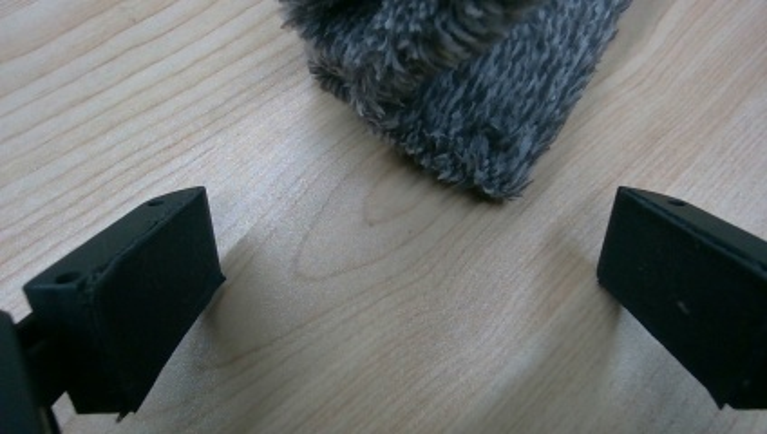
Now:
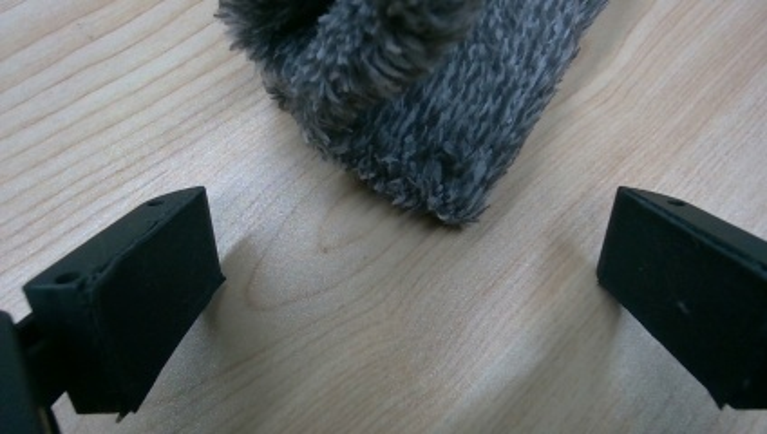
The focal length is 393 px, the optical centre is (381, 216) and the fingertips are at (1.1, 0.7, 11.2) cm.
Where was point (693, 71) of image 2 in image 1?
[725, 55]
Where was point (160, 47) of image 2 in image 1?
[202, 30]
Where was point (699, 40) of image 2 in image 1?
[729, 26]
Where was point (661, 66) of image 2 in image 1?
[692, 50]
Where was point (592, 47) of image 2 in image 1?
[625, 32]
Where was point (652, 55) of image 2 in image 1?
[683, 39]
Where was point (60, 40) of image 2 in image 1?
[104, 23]
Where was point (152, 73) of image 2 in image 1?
[195, 54]
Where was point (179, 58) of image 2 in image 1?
[221, 40]
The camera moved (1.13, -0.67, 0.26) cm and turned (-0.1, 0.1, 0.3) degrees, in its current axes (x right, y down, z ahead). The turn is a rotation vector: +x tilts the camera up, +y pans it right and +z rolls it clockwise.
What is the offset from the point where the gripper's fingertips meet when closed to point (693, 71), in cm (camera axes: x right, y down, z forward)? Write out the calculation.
In image 1: (725, 55)
Lens distortion: small
With the camera's turn undone = (725, 55) rotated by (0.1, -0.1, -0.3) degrees = (723, 53)
Parallax in x = 723 - 693 = 30 px
Pixels from centre = 723 - 381 = 342 px
Depth = (focal length * move right - pixels from centre * move ahead) / parallax = (393 * 1.13 - 342 * 0.26) / 30 = (444.09 - 88.92) / 30 = 355.17 / 30 = 11.8 cm
Right of the camera = (x - centre x) * depth / focal length = (693 - 381) * 11.8 / 393 = 9.4 cm
Down from the camera = (y - centre y) * depth / focal length = (71 - 216) * 11.8 / 393 = -4.4 cm
Offset = (right, down, depth) - fingertips = (9.4, -4.4, 11.8) - (1.1, 0.7, 11.2) = (8.3, -5.1, 0.6) cm
Between the fingers? no
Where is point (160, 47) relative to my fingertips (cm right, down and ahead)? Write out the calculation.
In image 1: (202, 30)
Lens distortion: small
With the camera's turn undone = (202, 30) rotated by (0.1, -0.1, -0.3) degrees = (200, 30)
Parallax in x = 200 - 160 = 40 px
Pixels from centre = 200 - 381 = -181 px
Depth = (focal length * move right - pixels from centre * move ahead) / parallax = (393 * 1.13 - (-181) * 0.26) / 40 = (444.09 - (-47.06)) / 40 = 491.15 / 40 = 12.3 cm
Right of the camera = (x - centre x) * depth / focal length = (160 - 381) * 12.3 / 393 = -6.9 cm
Down from the camera = (y - centre y) * depth / focal length = (47 - 216) * 12.3 / 393 = -5.3 cm
Offset = (right, down, depth) - fingertips = (-6.9, -5.3, 12.3) - (1.1, 0.7, 11.2) = (-8.0, -6.0, 1.1) cm
Between the fingers? no
